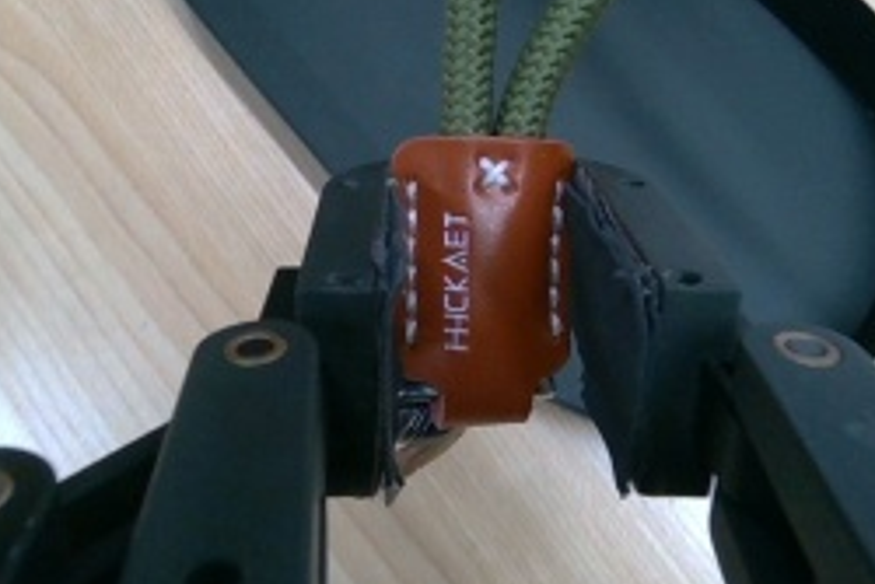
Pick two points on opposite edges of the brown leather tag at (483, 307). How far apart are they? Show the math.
True size ≈ 3.6 cm
Opposite edges: (483, 138), (483, 421)
Size in pixels = 421 - 138 = 283 px
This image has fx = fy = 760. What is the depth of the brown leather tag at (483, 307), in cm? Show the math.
Distance from the camera = focal length × true size / size in pixels = 760 × 3.6 / 283 = 9.7 cm
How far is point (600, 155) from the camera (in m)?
0.25
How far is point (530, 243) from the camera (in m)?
0.10
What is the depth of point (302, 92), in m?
0.27
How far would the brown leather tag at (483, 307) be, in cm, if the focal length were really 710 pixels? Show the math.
Distance from the camera = focal length × true size / size in pixels = 710 × 3.6 / 283 = 9.0 cm
